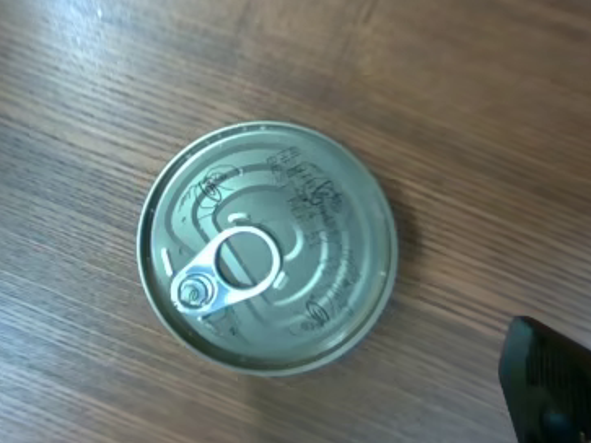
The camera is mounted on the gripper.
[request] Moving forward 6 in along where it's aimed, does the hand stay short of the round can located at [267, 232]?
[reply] No.
